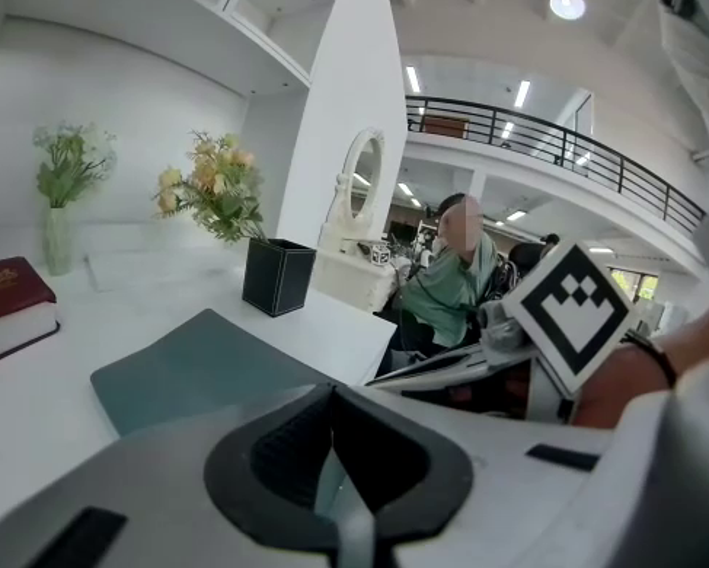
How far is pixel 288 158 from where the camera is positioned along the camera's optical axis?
501 millimetres

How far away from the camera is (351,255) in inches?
46.89

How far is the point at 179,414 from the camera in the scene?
0.472 feet

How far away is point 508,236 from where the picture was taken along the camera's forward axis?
4.418 metres

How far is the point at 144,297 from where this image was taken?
0.873ft

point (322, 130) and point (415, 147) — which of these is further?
point (415, 147)

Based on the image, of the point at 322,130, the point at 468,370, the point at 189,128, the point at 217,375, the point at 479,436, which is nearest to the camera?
the point at 479,436

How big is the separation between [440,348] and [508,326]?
3.651 feet

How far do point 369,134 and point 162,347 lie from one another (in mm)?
1531

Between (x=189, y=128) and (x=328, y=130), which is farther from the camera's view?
(x=328, y=130)

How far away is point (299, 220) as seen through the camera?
1020mm

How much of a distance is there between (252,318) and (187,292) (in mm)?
140

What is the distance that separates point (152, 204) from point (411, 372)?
66.8cm

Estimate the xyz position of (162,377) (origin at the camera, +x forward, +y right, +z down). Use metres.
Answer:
(0.167, -0.193, 0.099)

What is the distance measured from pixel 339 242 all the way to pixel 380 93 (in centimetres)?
117.0

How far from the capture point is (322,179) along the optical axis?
1.069m

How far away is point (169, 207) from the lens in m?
0.240

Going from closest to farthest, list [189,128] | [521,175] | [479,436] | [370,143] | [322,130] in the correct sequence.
[479,436]
[189,128]
[322,130]
[370,143]
[521,175]

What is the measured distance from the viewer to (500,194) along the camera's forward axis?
12.954 ft

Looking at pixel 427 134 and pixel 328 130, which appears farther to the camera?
pixel 427 134

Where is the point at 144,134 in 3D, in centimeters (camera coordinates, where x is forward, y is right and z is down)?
(31.9, -48.6, -35.5)

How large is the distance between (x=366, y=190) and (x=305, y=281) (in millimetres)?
1475

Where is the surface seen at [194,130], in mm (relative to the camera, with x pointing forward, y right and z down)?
(427, -425, -419)
